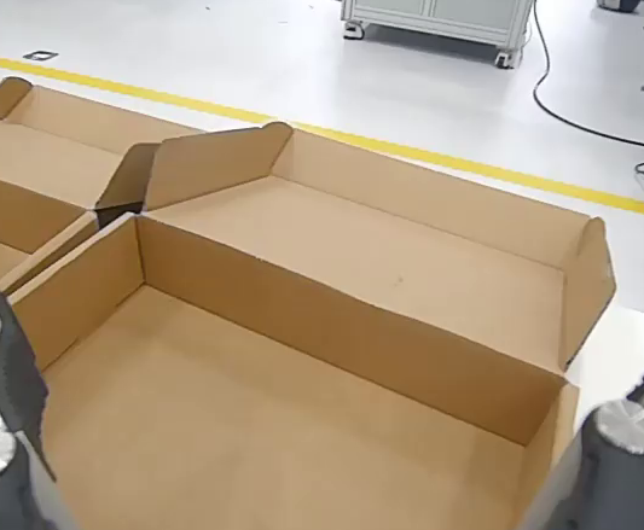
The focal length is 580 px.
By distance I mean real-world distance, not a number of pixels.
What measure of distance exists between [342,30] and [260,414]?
111.54 inches

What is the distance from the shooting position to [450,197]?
55.1cm

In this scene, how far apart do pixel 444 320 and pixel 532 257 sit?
0.641ft

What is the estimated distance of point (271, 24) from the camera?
2886mm

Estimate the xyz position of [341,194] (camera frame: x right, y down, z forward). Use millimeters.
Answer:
(15, -70, 583)

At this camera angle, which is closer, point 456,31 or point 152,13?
point 456,31

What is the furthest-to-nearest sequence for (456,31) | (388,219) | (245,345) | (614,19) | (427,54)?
(614,19), (427,54), (456,31), (388,219), (245,345)

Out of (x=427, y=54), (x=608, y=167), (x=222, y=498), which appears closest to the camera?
(x=222, y=498)

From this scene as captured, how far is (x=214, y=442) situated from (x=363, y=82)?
86.96 inches

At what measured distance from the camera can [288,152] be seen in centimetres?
59.7

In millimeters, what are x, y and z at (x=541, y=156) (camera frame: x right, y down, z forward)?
(756, -379, 1999)

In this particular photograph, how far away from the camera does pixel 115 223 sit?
0.412 meters

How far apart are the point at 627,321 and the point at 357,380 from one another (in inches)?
9.97

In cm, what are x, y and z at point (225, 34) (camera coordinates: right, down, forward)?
(-47.9, -109.3, 272.6)

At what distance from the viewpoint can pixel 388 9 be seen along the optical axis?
99.53 inches

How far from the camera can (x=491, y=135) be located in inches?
82.33

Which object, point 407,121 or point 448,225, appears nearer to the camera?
point 448,225

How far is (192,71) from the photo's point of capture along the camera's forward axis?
2.352 meters

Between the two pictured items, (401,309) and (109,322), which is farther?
(109,322)

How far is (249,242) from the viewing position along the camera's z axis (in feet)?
1.377

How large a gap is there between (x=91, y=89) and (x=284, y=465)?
2157mm

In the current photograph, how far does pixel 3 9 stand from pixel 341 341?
10.564ft

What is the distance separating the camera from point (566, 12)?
353.7cm
